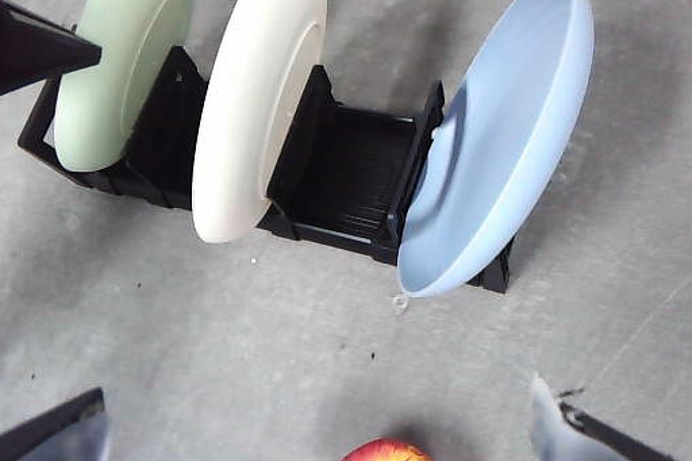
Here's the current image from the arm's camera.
Prompt: Please say if the plate located at (270, 47) is on the left or right of the tool.
Response: Left.

Prompt: Along the direction of approach, how far does the plate located at (270, 47) lie ahead of the tips? Roughly is fine.
Response: 9 inches.

Prompt: In the tool frame, what's the up-or-down component of the offset to the plate located at (270, 47) from the tool axis? Roughly is fine.
Response: Up 3 inches.

